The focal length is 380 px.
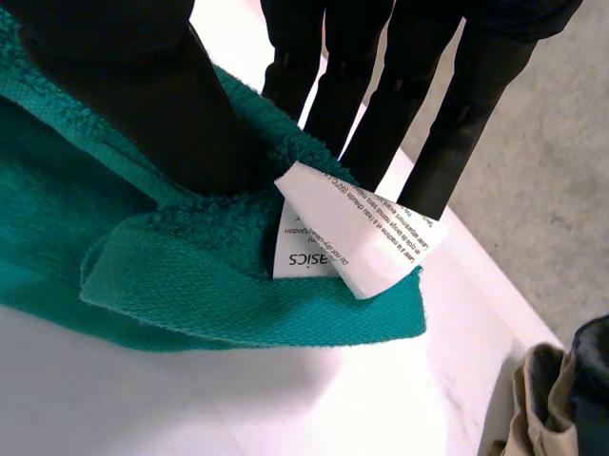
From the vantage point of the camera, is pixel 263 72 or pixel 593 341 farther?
pixel 263 72

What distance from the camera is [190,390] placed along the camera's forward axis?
14.4 centimetres

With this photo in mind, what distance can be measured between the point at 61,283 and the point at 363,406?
155mm

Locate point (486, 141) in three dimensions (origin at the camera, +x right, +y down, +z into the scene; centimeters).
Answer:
(27.9, -12.7, 56.2)

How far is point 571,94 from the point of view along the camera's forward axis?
19.65 inches

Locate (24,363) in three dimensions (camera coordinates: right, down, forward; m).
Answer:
(-0.086, 0.043, 0.115)

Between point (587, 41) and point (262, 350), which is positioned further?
point (587, 41)

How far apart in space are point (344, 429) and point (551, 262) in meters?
0.51

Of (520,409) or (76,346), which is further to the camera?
(520,409)

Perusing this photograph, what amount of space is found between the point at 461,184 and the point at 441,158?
0.51m

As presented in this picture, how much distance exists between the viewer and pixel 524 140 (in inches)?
21.13

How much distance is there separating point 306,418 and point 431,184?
0.392 ft

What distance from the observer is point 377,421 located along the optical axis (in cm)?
19.9

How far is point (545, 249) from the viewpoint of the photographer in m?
0.55

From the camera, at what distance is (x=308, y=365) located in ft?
0.63

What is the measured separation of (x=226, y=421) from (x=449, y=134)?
135mm

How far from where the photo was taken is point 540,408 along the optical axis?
24.7 cm

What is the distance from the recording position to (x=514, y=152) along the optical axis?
1.794 feet

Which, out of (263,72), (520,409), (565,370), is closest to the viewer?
(520,409)

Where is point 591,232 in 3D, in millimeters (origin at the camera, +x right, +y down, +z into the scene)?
(405, 10, 518)

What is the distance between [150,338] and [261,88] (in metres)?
0.29

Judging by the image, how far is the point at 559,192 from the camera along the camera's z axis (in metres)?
0.53

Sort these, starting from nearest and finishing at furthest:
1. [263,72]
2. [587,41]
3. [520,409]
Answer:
[520,409], [263,72], [587,41]
